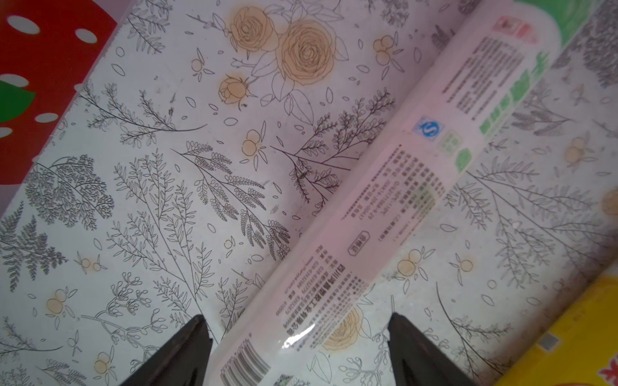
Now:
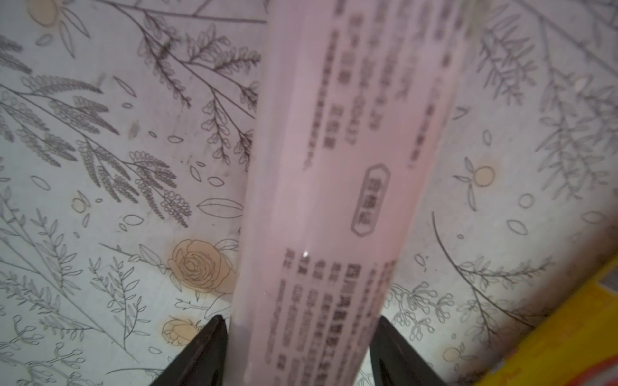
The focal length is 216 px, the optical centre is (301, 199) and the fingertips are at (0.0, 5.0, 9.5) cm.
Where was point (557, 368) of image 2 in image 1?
out of view
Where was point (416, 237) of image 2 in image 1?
[425, 296]
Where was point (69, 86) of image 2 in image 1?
[248, 183]
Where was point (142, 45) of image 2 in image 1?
[292, 171]
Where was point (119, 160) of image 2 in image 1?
[261, 223]
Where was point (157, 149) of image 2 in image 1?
[284, 221]
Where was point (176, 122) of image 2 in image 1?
[299, 209]
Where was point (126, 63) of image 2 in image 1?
[282, 177]
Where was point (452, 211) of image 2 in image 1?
[448, 283]
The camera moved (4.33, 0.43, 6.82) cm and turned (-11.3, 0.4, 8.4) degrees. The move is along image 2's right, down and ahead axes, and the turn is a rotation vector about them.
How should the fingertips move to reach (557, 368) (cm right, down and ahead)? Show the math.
Match in image 1: out of view, so can't triangulate
Estimated depth ≈ 8.7 cm
Right of the camera ≈ 10.4 cm
Down from the camera ≈ 6.3 cm
From the fingertips = (right, down, depth) - fingertips = (10.4, 6.3, 8.7) - (0.0, 5.0, 9.5) = (10.4, 1.3, -0.8) cm
Between the fingers? no
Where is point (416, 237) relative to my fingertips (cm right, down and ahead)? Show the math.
Match in image 1: (425, 296)
Lens distortion: small
Without the rotation = (425, 296) rotated by (11.3, -0.4, -8.4) degrees = (425, 231)
Parallax in x = 425 - 416 = 9 px, too small to triangulate
Estimated depth ≈ 9.4 cm
Right of the camera ≈ 5.0 cm
Down from the camera ≈ 1.5 cm
From the fingertips = (right, down, depth) - fingertips = (5.0, 1.5, 9.4) - (0.0, 5.0, 9.5) = (5.0, -3.5, -0.1) cm
Between the fingers? no
